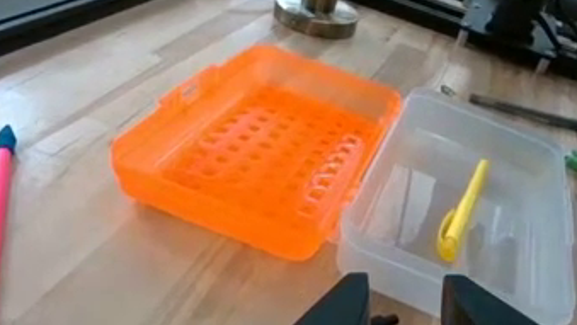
Looking at this photo, what's the depth of the yellow marker at pixel [462, 210] in centimeters? Answer in JSON.
Answer: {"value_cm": 36.1}
Is the distance from the camera to pixel [508, 278] greater than the distance to pixel [242, 102]? Answer in JSON.
Answer: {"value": false}
Now find how far the yellow marker at pixel [462, 210] is from pixel [188, 99]. Use centimeters. Answer in JSON.
Answer: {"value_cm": 20.1}
